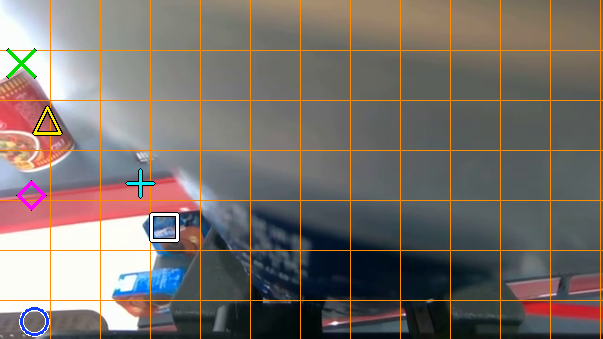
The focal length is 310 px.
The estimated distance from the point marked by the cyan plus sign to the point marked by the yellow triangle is 0.117m.
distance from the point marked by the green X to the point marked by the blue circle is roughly 0.235m
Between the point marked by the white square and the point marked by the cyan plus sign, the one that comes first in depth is the point marked by the cyan plus sign.
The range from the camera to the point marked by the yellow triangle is 0.316m.
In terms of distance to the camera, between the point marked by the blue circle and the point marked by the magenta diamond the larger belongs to the point marked by the magenta diamond.
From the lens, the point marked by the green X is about 0.288m away.
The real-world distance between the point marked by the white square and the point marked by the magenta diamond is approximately 0.292m.
